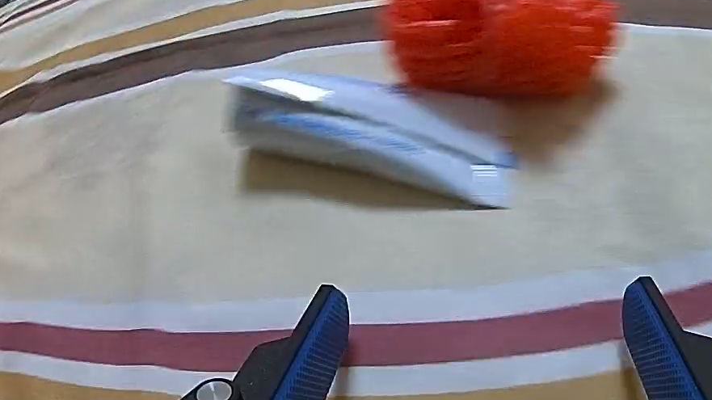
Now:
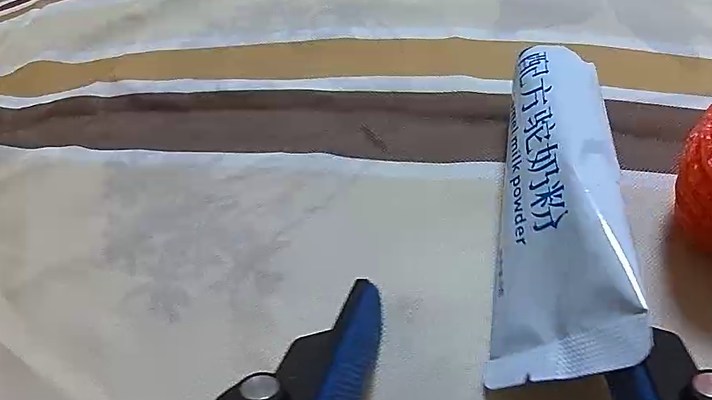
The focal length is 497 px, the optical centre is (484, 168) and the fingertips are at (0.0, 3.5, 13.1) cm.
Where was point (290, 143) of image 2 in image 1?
[172, 71]
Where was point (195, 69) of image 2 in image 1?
[111, 47]
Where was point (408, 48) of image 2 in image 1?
[252, 3]
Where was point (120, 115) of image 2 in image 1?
[55, 89]
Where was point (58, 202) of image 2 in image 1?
[13, 151]
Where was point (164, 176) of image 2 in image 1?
[89, 111]
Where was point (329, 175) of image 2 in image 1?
[194, 82]
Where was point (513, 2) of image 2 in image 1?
out of view
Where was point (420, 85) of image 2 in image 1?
[257, 22]
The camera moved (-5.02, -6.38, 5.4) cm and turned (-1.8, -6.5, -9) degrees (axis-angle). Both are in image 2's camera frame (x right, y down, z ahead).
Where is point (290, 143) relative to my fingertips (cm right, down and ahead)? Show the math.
Match in image 1: (172, 71)
Lens distortion: too large to triangulate
Estimated depth ≈ 15.5 cm
Right of the camera ≈ -6.4 cm
Down from the camera ≈ -0.8 cm
From the fingertips = (right, down, depth) - fingertips = (-6.4, -0.8, 15.5) - (0.0, 3.5, 13.1) = (-6.4, -4.3, 2.4) cm
Between the fingers? no
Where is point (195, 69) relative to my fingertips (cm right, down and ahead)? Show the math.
Match in image 1: (111, 47)
Lens distortion: too large to triangulate
Estimated depth ≈ 17.9 cm
Right of the camera ≈ -12.1 cm
Down from the camera ≈ -4.1 cm
From the fingertips = (right, down, depth) - fingertips = (-12.1, -4.1, 17.9) - (0.0, 3.5, 13.1) = (-12.1, -7.6, 4.8) cm
Between the fingers? no
